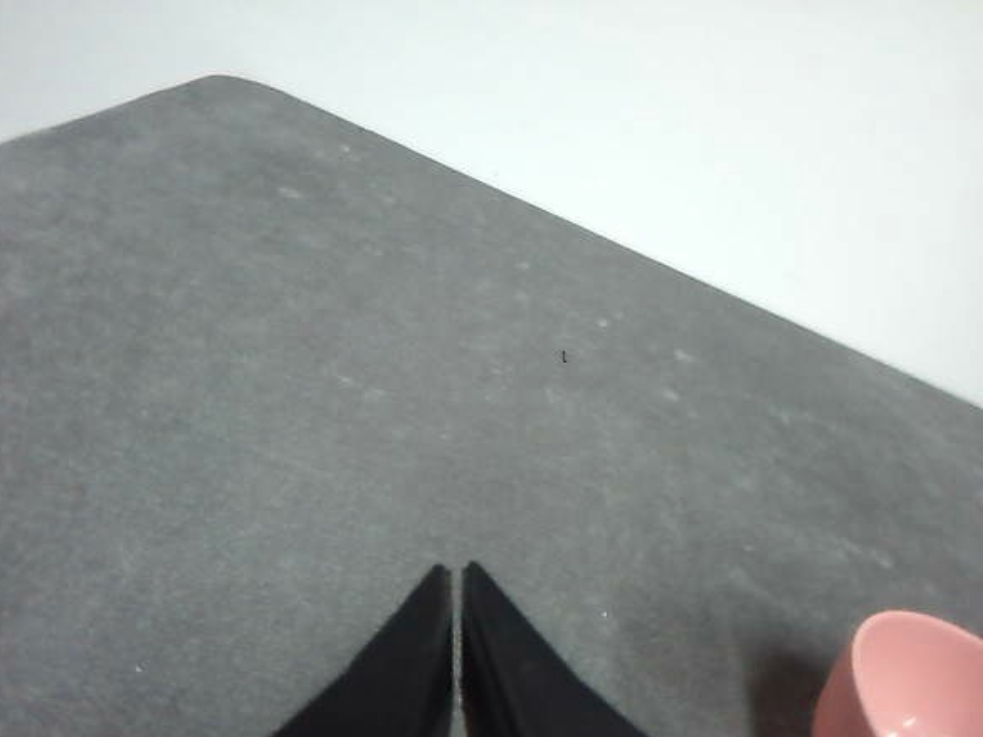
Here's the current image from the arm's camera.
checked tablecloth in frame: no
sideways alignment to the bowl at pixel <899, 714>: 17 centimeters right
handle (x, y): handle not found
